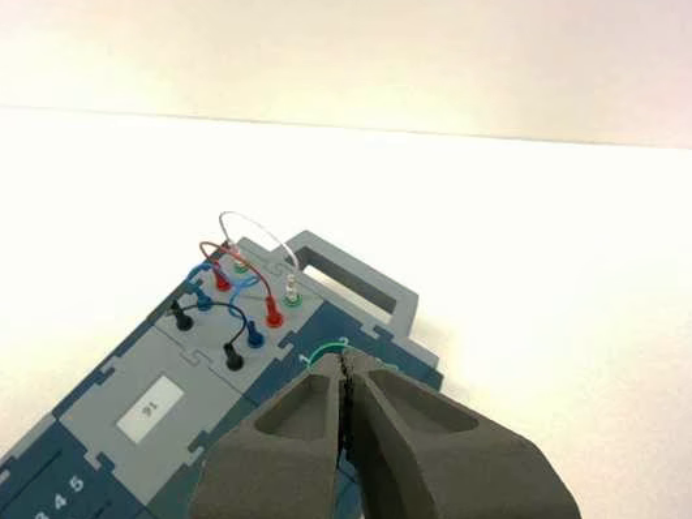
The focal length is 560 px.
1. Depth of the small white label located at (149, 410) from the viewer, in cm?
40.6 centimetres
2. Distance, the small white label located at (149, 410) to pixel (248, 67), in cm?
41.2 centimetres
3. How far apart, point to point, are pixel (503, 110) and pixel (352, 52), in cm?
18.2 centimetres
